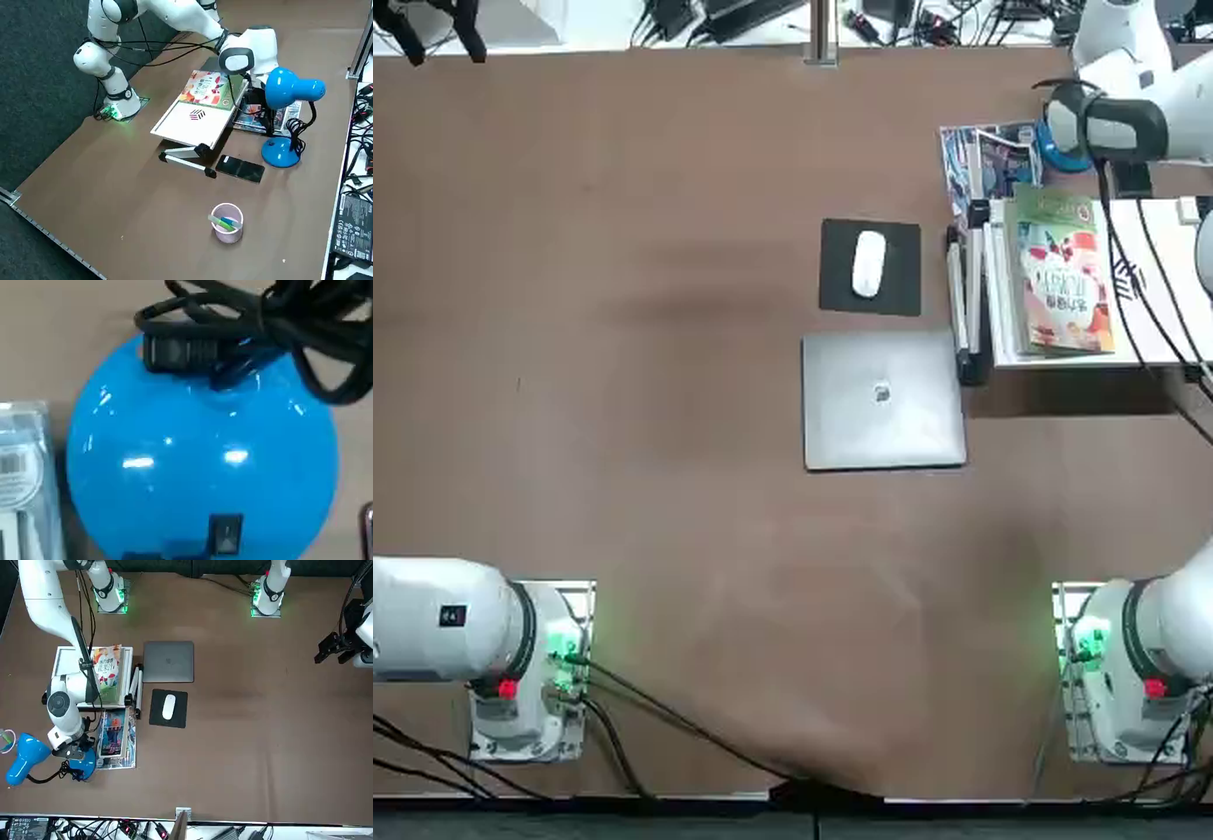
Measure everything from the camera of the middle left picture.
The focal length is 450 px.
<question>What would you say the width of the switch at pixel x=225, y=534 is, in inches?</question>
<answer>0.6</answer>
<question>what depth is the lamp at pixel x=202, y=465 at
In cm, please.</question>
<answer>21.9</answer>
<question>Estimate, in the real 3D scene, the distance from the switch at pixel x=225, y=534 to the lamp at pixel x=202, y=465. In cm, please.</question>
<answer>4.0</answer>
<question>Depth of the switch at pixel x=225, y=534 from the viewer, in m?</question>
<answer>0.193</answer>
